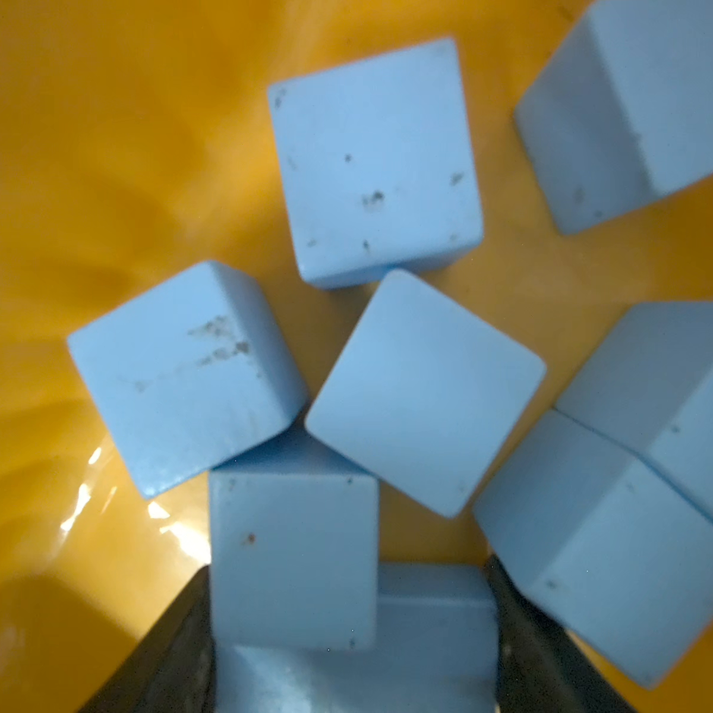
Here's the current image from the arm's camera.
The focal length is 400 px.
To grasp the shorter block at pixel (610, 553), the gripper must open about 2.8 cm.
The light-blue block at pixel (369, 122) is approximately 3.0 cm in width.
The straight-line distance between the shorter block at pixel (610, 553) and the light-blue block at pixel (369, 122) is 7.7 cm.
